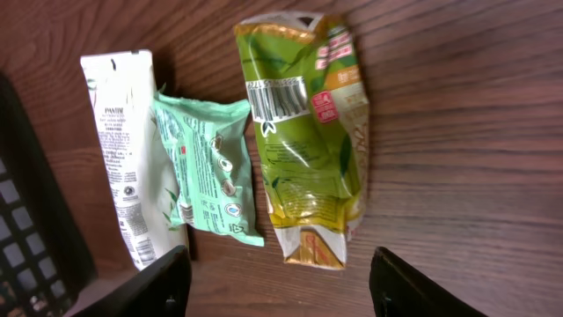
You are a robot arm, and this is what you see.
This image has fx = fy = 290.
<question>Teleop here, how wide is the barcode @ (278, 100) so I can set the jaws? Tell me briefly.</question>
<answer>Just about 0.7 inches.</answer>
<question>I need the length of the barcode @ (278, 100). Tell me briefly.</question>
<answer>I make the barcode @ (278, 100) about 1.0 inches.</answer>
